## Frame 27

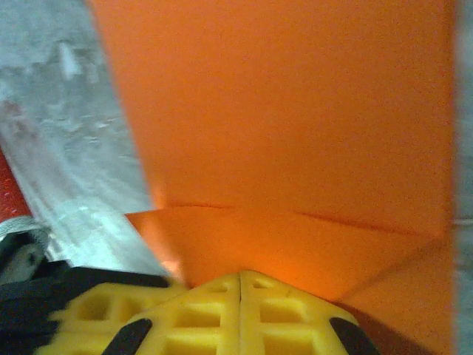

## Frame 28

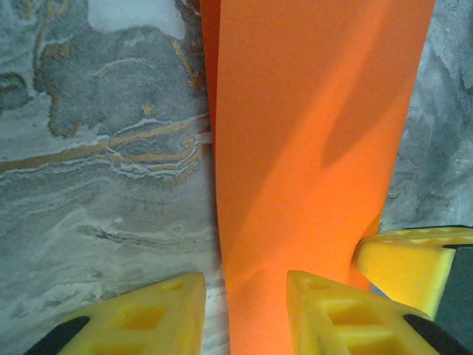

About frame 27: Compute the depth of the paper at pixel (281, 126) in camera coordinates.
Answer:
About 6.7 cm from the camera.
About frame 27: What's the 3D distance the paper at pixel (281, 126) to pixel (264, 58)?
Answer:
Around 1.6 cm, point to point.
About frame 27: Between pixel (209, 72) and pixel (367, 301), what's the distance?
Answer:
Close to 6.9 cm.
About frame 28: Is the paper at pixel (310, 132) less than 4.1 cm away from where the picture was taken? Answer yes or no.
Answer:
No.
